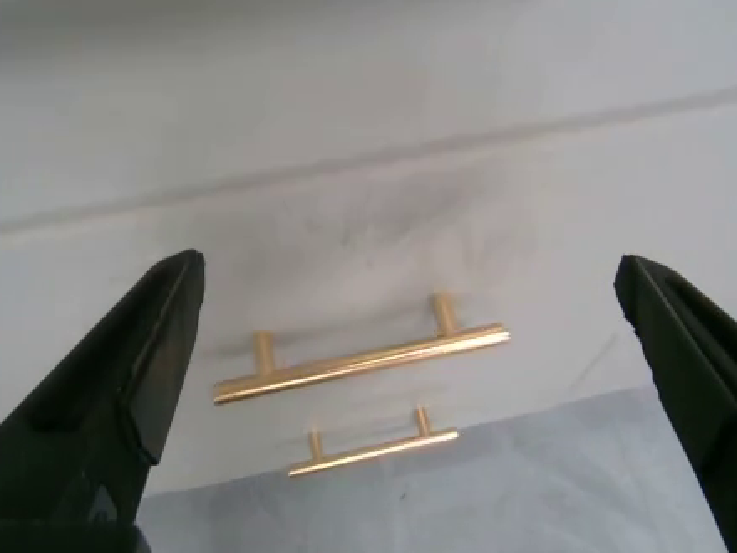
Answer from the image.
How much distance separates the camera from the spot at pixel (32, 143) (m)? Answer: around 0.19 m
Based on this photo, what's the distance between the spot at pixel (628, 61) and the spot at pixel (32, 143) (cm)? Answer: around 24 cm
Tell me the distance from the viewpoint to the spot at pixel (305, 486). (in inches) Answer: around 27 in
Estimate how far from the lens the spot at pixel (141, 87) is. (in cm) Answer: around 19 cm
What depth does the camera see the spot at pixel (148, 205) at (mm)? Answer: around 234 mm
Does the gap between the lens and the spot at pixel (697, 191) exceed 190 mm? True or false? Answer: true
